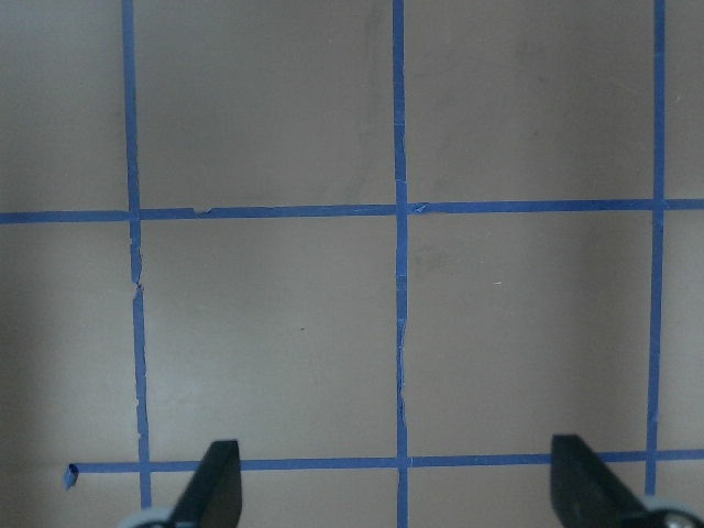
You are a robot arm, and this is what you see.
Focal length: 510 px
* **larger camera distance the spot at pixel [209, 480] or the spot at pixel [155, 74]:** the spot at pixel [155, 74]
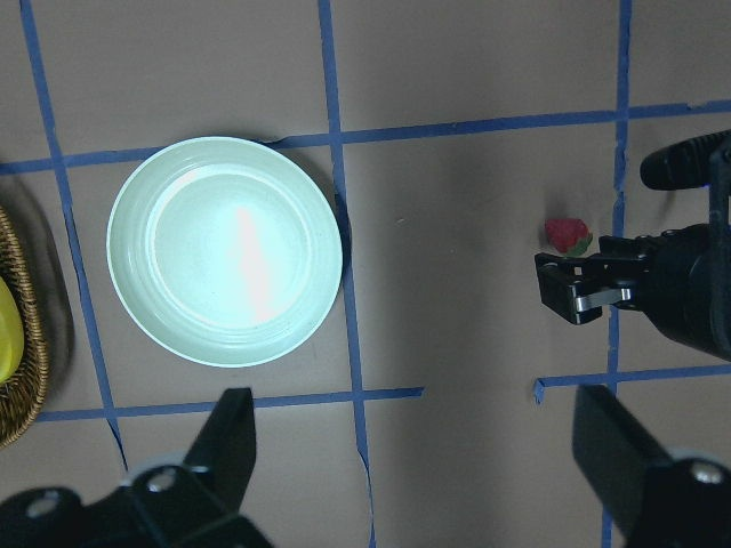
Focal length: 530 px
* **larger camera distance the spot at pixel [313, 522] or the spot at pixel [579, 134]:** the spot at pixel [313, 522]
